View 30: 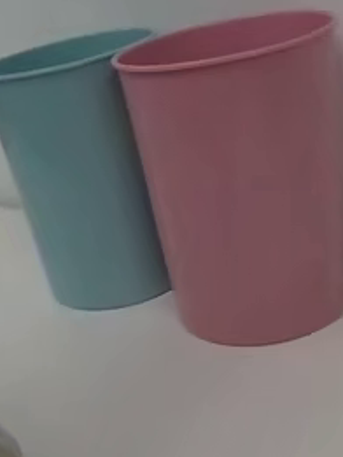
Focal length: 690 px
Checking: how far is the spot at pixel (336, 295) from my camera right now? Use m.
Roughly 0.555 m.
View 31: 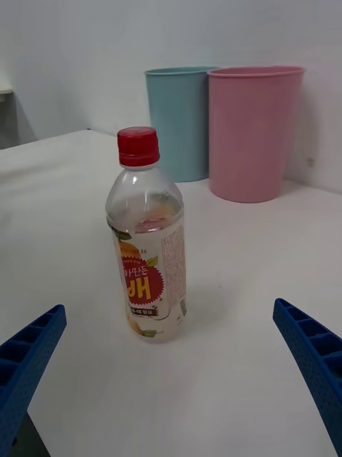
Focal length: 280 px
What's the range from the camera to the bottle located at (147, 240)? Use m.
That's 0.224 m.
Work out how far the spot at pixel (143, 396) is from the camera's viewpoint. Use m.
0.249 m.
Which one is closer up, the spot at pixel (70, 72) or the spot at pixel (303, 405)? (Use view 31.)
The spot at pixel (303, 405) is closest.
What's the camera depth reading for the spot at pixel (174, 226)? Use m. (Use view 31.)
0.232 m, roughly.
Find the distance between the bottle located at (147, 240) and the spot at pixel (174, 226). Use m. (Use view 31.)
I get 0.026 m.
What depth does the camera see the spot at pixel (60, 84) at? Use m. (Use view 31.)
The depth is 1.124 m.
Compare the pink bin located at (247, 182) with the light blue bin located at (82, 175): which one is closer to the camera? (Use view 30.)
the pink bin
